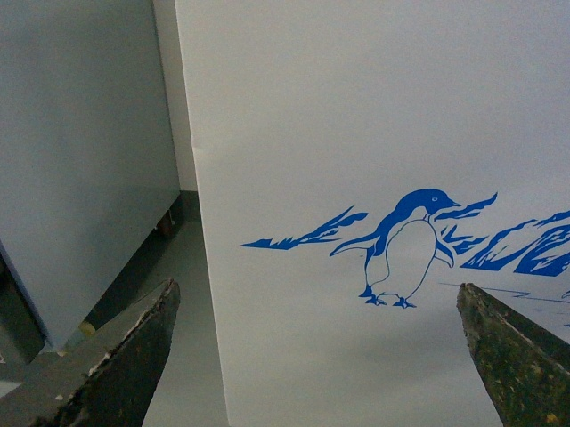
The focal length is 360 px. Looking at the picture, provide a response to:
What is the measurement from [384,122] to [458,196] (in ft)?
0.290

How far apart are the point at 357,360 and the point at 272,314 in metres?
0.115

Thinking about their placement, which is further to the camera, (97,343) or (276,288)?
(276,288)

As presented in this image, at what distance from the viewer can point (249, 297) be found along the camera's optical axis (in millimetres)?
365

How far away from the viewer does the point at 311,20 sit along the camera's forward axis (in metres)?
0.227

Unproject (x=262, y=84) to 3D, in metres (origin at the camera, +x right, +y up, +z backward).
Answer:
(-0.016, 0.095, -0.252)

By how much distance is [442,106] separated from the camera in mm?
247

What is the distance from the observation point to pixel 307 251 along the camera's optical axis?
0.328m

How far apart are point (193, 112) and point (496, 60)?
211mm

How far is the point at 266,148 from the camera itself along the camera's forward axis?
0.279m

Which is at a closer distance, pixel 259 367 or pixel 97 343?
pixel 97 343

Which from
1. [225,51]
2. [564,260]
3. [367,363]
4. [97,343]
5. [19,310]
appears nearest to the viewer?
[97,343]

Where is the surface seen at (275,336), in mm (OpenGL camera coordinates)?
(-10, -131, -395)

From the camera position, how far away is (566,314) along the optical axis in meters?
0.330

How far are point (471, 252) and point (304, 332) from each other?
0.186 m

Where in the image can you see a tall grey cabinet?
(79, 151)

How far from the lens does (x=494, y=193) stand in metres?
0.279

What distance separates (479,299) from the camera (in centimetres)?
9.1
